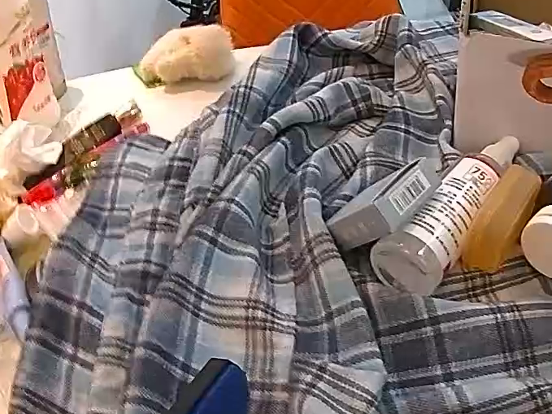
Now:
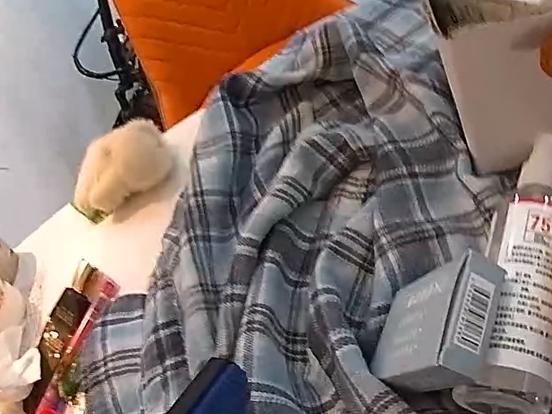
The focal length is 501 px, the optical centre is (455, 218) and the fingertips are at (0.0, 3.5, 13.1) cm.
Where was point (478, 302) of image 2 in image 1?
[415, 187]
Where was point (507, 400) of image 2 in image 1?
[407, 273]
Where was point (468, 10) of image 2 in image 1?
[491, 30]
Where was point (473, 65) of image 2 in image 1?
[476, 60]
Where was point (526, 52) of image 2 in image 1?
[515, 66]
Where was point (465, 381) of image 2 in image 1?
[383, 231]
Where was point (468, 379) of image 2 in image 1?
[387, 230]
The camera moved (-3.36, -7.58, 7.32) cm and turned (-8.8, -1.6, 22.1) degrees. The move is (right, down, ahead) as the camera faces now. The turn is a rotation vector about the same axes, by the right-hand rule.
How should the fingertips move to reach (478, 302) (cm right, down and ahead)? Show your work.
Match in image 1: (415, 187)
Lens distortion: small
Corrected for the turn = (415, 187) rotated by (8.8, 1.6, -22.1) degrees = (404, 126)
Parallax in y = 126 - 302 = -176 px
Pixels from centre = 126 - 218 = -92 px
Depth = (focal length · move down - pixels from centre · move ahead) / parallax = (501 · (-7.58) - (-92) · 7.32) / (-176) = (-3797.58 - (-673.44)) / (-176) = -3124.14 / (-176) = 17.8 cm
Right of the camera = (x - centre x) · depth / focal length = (478 - 455) · 17.8 / 501 = 0.8 cm
Down from the camera = (y - centre y) · depth / focal length = (302 - 218) · 17.8 / 501 = 3.0 cm
From the fingertips = (right, down, depth) - fingertips = (0.8, 3.0, 17.8) - (0.0, 3.5, 13.1) = (0.8, -0.5, 4.7) cm
Would closing now pinch that exact spot? no
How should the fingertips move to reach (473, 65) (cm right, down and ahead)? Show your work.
Match in image 1: (476, 60)
Lens distortion: small
Corrected for the turn = (476, 60) rotated by (8.8, 1.6, -22.1) degrees = (411, -26)
Parallax in y = -26 - 65 = -91 px
Pixels from centre = -26 - 218 = -244 px
Depth = (focal length · move down - pixels from centre · move ahead) / parallax = (501 · (-7.58) - (-244) · 7.32) / (-91) = (-3797.58 - (-1786.08)) / (-91) = -2011.5 / (-91) = 22.1 cm
Right of the camera ≈ 0.8 cm
Down from the camera ≈ -7.0 cm
From the fingertips = (right, down, depth) - fingertips = (0.8, -7.0, 22.1) - (0.0, 3.5, 13.1) = (0.8, -10.5, 9.0) cm
Would closing now pinch that exact spot? no
